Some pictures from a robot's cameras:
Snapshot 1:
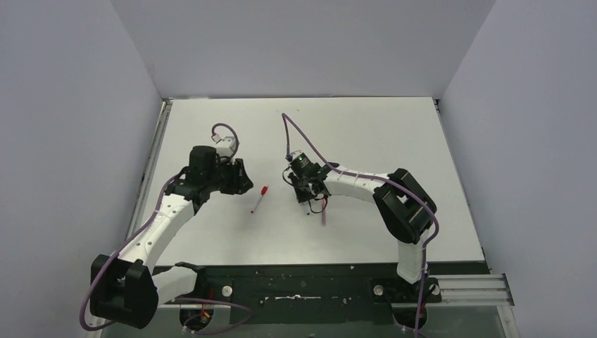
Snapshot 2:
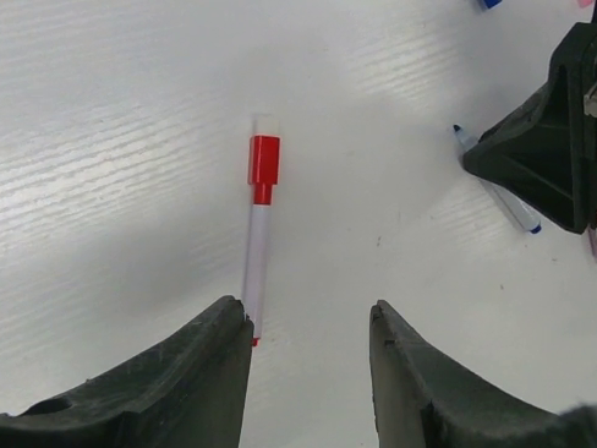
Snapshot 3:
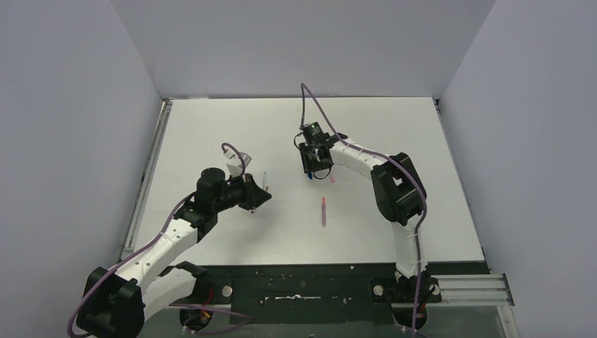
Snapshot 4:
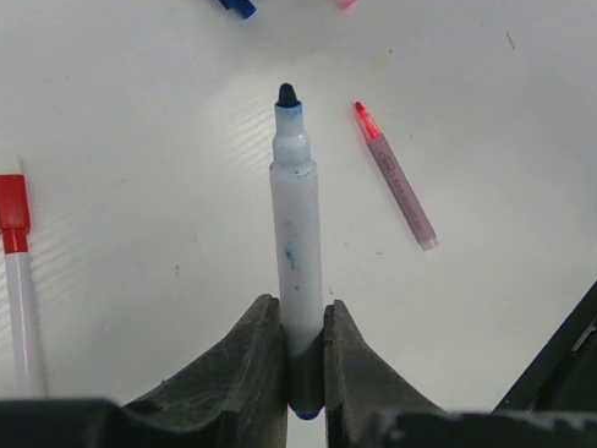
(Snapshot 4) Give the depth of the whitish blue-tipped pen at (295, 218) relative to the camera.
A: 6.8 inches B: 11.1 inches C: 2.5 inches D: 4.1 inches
D
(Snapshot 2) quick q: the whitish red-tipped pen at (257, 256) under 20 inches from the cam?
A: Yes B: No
A
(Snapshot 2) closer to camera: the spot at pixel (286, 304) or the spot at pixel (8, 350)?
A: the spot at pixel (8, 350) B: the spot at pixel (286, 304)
A
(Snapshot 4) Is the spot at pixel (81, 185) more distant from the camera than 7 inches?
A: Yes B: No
A
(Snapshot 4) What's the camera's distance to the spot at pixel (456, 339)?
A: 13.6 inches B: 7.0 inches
A
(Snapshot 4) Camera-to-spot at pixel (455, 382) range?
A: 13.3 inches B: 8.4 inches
A
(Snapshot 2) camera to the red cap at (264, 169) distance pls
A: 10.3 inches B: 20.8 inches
A
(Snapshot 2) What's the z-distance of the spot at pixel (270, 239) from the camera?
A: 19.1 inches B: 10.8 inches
B
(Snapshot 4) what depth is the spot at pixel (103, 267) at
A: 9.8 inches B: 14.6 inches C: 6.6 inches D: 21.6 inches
A
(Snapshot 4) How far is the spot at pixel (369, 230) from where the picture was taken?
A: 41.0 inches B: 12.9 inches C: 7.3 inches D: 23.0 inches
B
